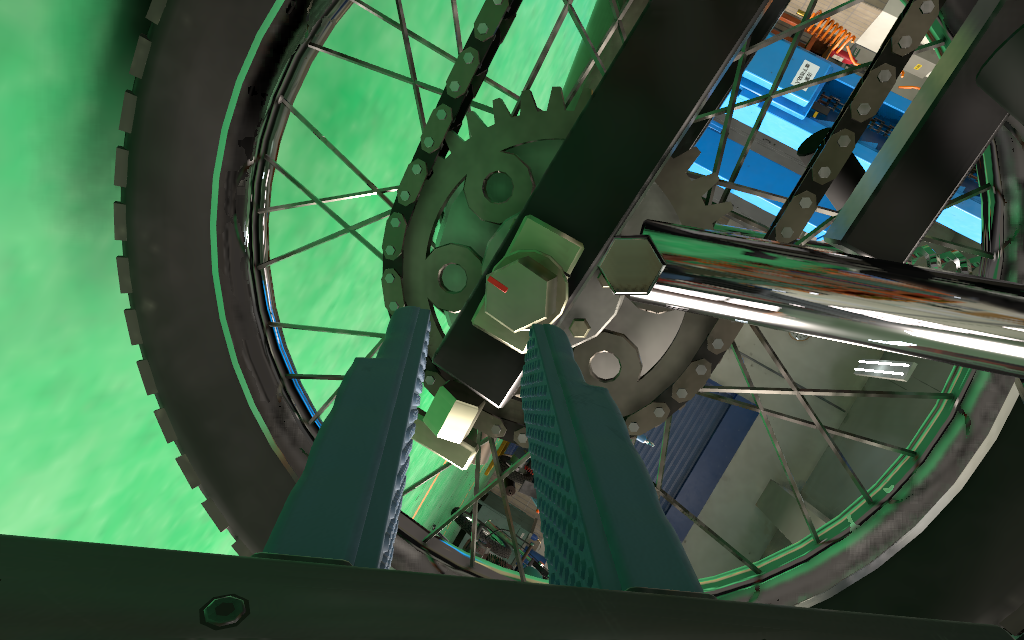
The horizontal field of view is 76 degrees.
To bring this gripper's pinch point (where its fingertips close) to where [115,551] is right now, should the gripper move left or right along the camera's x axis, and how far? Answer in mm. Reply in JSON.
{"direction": "left", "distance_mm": 32}

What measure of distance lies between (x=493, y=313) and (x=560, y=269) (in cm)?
3.2

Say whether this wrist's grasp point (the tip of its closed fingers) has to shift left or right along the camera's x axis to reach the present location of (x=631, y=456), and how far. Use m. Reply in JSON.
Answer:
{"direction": "right", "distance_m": 0.035}

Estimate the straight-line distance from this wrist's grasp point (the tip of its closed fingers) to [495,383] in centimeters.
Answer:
6.0

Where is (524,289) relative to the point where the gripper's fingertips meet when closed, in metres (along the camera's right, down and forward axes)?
(0.016, -0.021, 0.024)

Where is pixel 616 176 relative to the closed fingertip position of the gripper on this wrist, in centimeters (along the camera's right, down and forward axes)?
(5.0, -6.3, 3.6)

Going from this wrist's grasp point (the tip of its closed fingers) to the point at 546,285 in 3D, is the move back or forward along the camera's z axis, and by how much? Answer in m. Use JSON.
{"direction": "forward", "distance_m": 0.022}

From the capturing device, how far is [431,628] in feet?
0.223

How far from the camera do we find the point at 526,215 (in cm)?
25.3

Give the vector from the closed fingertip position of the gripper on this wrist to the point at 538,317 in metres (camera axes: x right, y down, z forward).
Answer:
(0.021, -0.011, 0.025)

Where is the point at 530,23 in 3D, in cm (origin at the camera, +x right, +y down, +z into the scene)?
(2.9, -46.3, 101.9)

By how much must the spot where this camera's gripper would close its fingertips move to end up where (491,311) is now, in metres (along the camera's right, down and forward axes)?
(0.004, -0.013, 0.029)

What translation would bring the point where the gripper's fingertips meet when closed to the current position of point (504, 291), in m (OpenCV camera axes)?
(0.009, -0.020, 0.026)

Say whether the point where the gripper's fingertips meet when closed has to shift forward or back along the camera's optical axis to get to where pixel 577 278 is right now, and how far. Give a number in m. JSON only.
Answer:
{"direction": "forward", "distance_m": 0.044}

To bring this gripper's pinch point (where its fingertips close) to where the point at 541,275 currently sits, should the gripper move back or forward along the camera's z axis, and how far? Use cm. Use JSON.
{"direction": "forward", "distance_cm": 2.3}

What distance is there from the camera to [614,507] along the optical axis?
0.113 meters

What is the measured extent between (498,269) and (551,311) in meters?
0.025

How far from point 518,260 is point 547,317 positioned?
0.023 m

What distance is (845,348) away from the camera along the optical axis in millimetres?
8561

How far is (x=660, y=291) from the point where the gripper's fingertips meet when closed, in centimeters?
6.7
